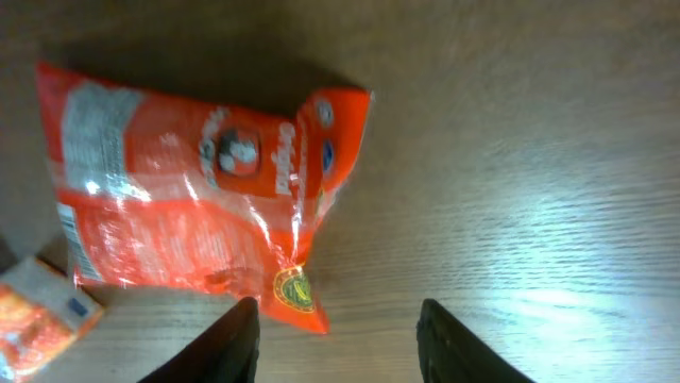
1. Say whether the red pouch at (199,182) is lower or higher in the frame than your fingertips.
The red pouch at (199,182) is higher in the frame.
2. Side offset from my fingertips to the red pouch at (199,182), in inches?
Approximately 2 in left.
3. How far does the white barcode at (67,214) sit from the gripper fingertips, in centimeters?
13 cm.
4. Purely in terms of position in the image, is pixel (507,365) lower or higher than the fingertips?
In the image, pixel (507,365) appears lower than the fingertips.
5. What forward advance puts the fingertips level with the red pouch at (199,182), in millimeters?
Roughly 47 mm ahead of the tips.
